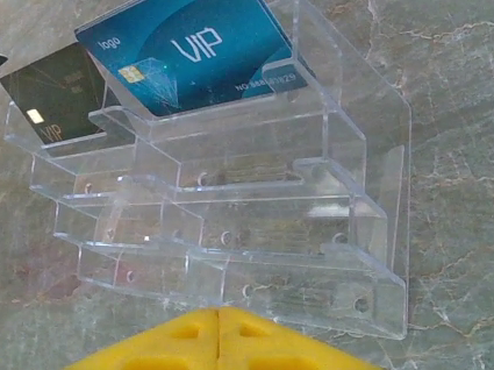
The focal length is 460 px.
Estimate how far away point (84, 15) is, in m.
0.47
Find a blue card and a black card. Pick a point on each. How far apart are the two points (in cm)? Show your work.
Blue card: at (188, 47), depth ≈ 16.9 cm
Black card: at (57, 90), depth ≈ 23.1 cm
Difference across the image ≈ 7.1 cm
Depth difference = 23.1 − 16.9 = 6.2 cm
Total distance = √(difference across the image² + depth difference²) = √(7.1² + 6.2²) = 9.4 cm
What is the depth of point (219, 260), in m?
0.25
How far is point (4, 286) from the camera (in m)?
0.42
